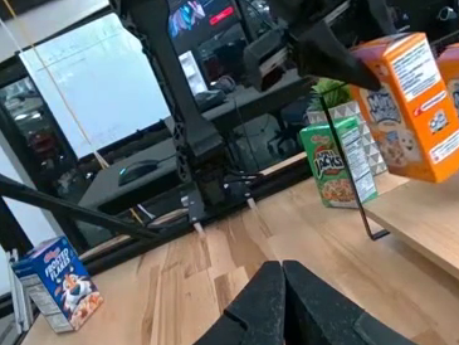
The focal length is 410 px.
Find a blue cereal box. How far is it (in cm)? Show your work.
Position in the image: (50, 270)
Endpoints: (35, 248), (83, 321)
Size in the image = √((83 - 35)² + (321 - 248)²) = 87 px
Real size ≈ 12.7 cm
Distance = focal length × real size / size in the image = 410 × 12.7 / 87 = 59.9 cm
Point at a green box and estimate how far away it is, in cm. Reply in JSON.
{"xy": [330, 173], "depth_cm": 58.8}
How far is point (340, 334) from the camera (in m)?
0.066
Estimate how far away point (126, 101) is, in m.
2.842
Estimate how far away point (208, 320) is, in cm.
47.5
